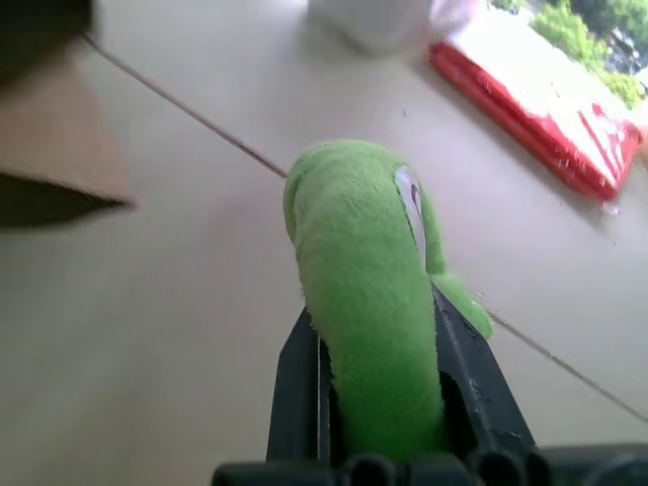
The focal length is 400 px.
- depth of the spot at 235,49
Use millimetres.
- ~261 mm.
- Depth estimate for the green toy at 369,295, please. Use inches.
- ~2.4 in.
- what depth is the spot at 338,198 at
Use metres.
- ~0.071 m.
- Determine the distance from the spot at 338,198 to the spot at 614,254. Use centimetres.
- ~37.8 cm.
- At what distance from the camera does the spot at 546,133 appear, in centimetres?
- ~34.4 cm.
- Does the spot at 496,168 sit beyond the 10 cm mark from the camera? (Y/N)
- Y.
